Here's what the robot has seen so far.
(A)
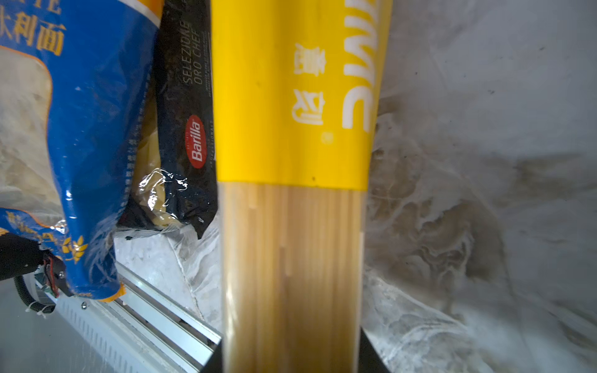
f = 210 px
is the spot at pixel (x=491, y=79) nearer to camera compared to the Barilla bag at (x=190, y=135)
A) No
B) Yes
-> B) Yes
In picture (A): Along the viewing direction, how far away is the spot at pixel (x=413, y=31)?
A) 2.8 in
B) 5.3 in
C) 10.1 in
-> B) 5.3 in
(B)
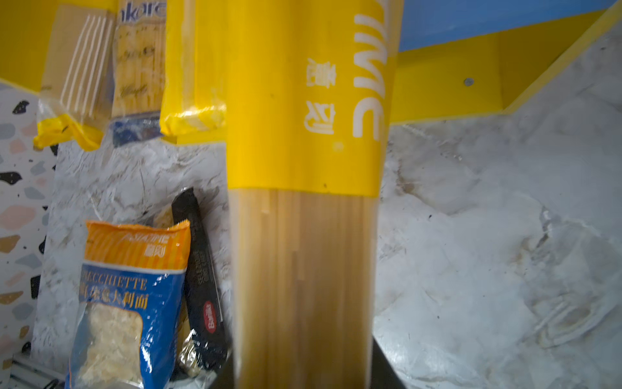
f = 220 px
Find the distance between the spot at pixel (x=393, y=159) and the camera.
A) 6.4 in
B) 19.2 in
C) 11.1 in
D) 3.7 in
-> C) 11.1 in
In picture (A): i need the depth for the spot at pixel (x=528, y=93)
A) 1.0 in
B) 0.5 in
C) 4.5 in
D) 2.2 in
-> C) 4.5 in
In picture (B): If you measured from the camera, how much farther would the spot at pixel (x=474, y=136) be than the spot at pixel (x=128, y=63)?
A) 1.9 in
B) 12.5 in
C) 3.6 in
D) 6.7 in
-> A) 1.9 in
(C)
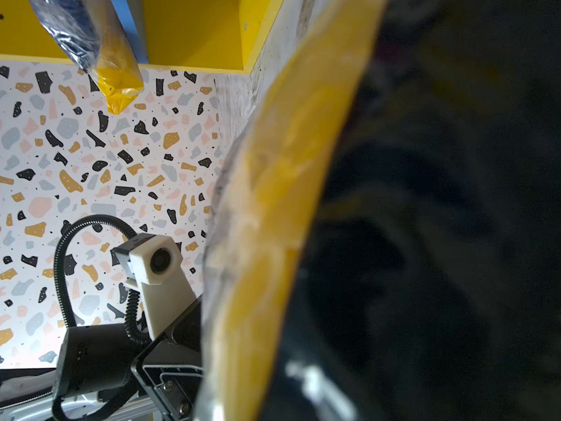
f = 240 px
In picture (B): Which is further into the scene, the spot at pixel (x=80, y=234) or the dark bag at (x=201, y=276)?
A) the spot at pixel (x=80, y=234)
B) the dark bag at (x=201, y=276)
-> A) the spot at pixel (x=80, y=234)
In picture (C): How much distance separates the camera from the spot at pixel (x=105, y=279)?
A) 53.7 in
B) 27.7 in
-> B) 27.7 in
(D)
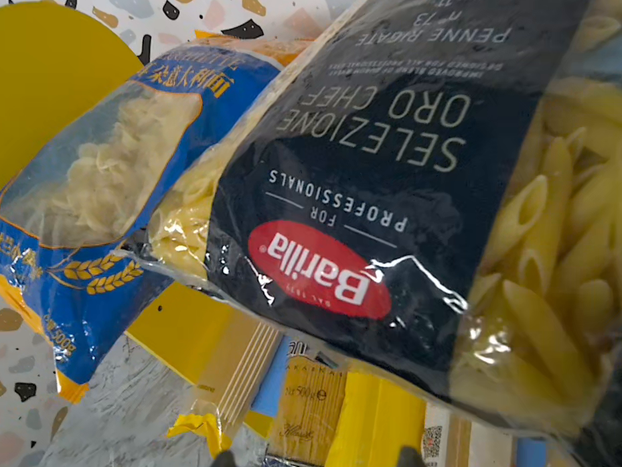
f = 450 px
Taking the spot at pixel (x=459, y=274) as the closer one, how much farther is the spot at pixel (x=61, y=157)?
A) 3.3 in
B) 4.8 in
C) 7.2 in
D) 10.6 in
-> C) 7.2 in
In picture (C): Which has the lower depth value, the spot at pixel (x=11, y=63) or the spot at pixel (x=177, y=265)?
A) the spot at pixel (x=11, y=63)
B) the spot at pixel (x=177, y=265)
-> B) the spot at pixel (x=177, y=265)
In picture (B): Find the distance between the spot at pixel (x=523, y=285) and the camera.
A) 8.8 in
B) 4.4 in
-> A) 8.8 in
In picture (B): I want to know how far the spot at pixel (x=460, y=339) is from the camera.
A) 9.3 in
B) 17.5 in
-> A) 9.3 in
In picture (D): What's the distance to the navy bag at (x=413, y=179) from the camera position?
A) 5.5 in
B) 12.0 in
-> A) 5.5 in
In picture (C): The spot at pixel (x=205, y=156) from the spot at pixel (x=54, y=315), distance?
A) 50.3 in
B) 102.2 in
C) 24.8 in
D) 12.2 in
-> C) 24.8 in
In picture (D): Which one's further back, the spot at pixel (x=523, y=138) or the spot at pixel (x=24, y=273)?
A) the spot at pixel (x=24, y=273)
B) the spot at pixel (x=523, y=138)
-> A) the spot at pixel (x=24, y=273)
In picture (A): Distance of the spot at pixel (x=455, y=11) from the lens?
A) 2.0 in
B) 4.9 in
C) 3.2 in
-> B) 4.9 in
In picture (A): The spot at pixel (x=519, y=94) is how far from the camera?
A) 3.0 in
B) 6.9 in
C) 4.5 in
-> C) 4.5 in
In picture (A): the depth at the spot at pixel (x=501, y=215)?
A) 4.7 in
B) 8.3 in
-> A) 4.7 in
